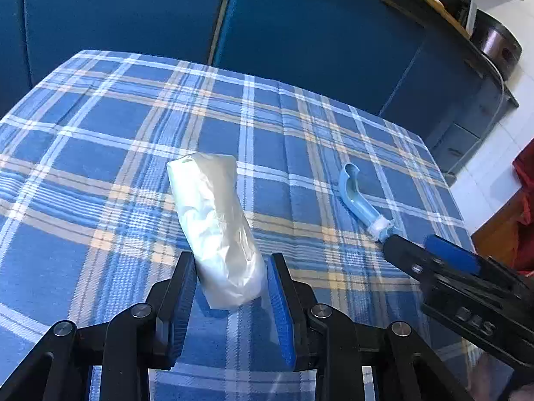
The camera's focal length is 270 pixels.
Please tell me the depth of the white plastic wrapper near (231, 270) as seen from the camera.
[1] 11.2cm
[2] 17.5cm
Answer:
1
